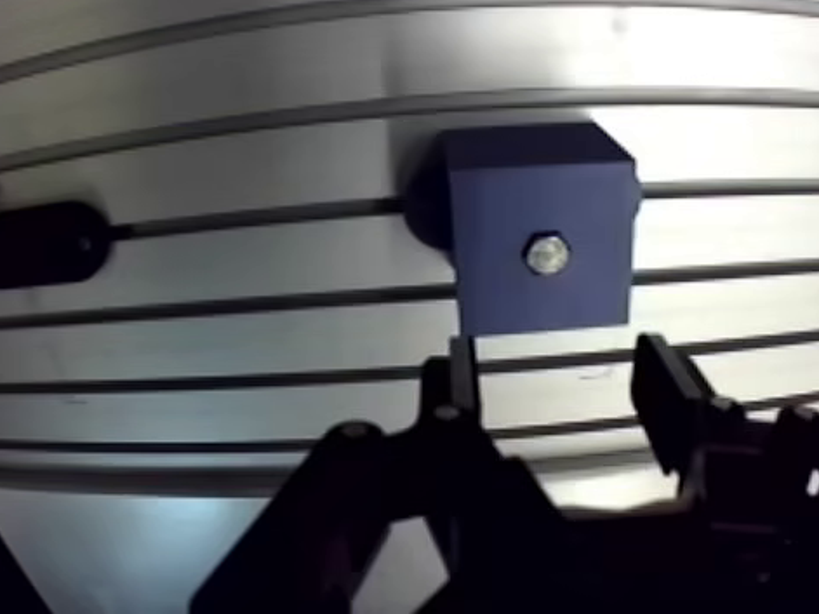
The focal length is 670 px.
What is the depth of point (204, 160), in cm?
31.8
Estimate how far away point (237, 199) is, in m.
0.328
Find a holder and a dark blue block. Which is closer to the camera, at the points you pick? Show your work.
Holder: pixel (33, 244), depth ~ 32.0 cm
Dark blue block: pixel (532, 178), depth ~ 25.4 cm
Comparison: 25.4 < 32.0
Closer to the camera: dark blue block
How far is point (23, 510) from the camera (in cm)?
41.6
